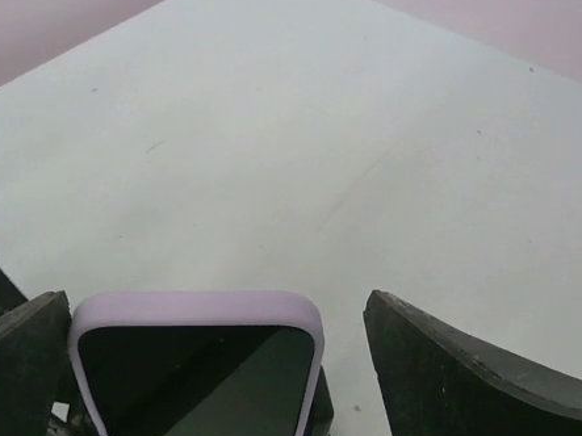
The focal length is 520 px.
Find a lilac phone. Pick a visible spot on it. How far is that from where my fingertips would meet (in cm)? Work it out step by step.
Where the fingertips would meet: at (216, 304), depth ~ 14.9 cm
Lilac phone: at (197, 380), depth ~ 15.6 cm
Ahead = object depth - fingertip depth = 15.6 - 14.9 = 0.7 cm
Right of the fingertips ~ -0.6 cm
Down from the fingertips ~ 2.4 cm
Straight-line distance = sqrt(ahead**2 + right**2 + down**2) = sqrt(0.7**2 + (-0.6)**2 + 2.4**2) = 2.6 cm
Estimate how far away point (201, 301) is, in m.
0.143
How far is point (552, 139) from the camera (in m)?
0.499
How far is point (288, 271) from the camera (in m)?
0.442
